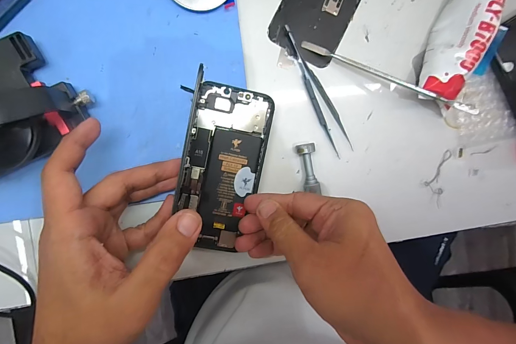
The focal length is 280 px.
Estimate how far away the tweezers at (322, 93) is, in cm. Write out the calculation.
Edges: (283, 28), (352, 149)
Physical size across the view ≈ 13.5 cm
Size in the image = √((352 - 283)² + (149 - 28)²) = 139 px
Depth = focal length · physical size / size in the image = 280 · 13.5 / 139 = 27.2 cm
